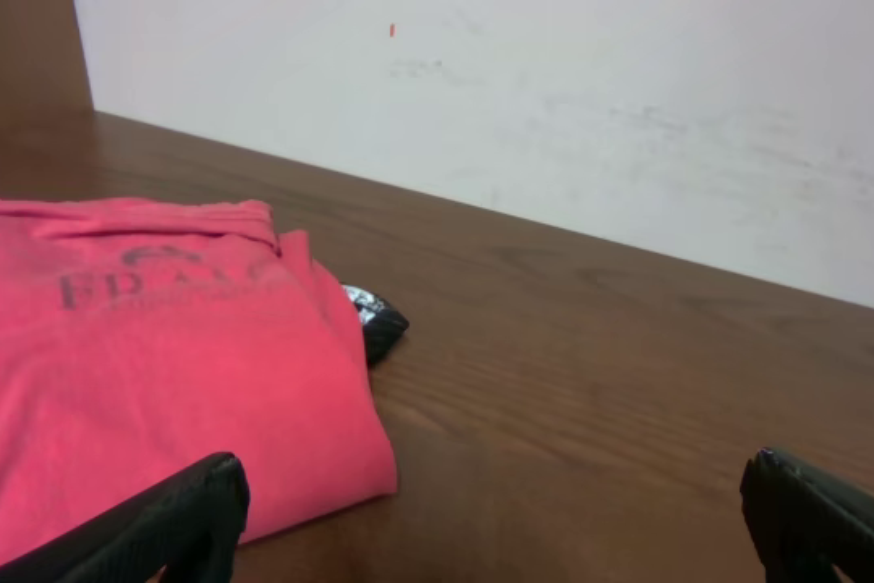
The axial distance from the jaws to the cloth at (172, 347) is 14.0 centimetres.
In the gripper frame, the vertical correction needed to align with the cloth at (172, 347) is 6.1 centimetres down.
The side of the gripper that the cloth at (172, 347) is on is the left.
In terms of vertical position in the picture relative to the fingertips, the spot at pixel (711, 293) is further up.
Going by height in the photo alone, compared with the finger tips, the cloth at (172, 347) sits higher.
